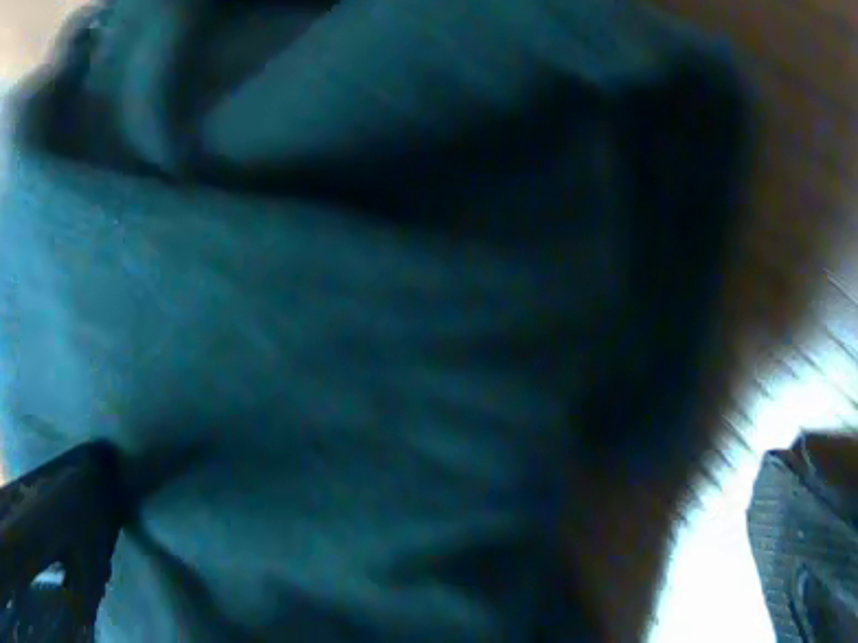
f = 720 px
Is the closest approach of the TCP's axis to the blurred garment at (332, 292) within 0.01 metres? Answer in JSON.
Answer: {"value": false}
